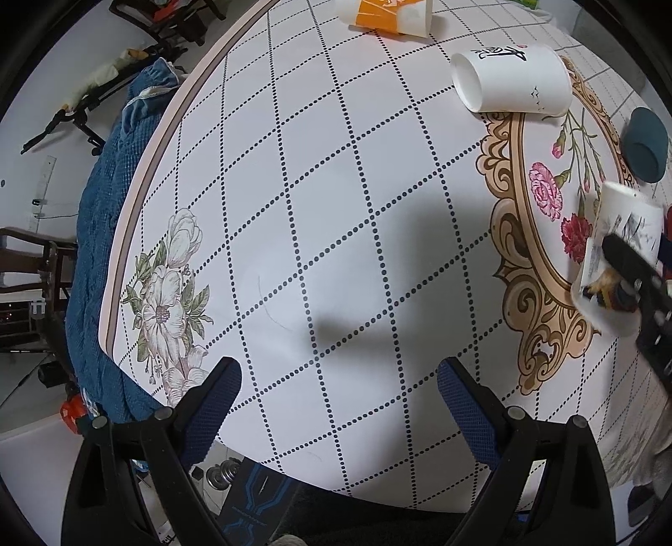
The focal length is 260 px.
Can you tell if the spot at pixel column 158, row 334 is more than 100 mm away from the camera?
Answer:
Yes.
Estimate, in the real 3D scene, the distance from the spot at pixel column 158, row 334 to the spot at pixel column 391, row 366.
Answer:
Looks like 219 mm.
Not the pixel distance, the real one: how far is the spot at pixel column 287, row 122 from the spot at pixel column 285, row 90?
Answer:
About 42 mm, straight-line.
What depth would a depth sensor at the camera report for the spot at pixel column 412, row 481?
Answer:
Looks like 168 mm.
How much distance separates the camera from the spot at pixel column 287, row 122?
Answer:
Estimated at 182 mm.
